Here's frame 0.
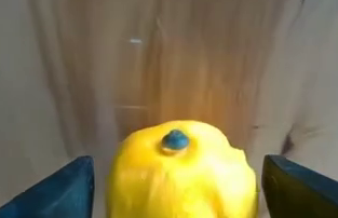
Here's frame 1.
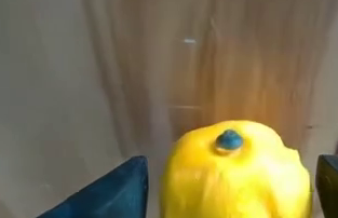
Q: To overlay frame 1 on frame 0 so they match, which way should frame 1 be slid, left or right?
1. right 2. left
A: 2
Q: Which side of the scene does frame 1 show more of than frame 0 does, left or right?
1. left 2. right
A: 1
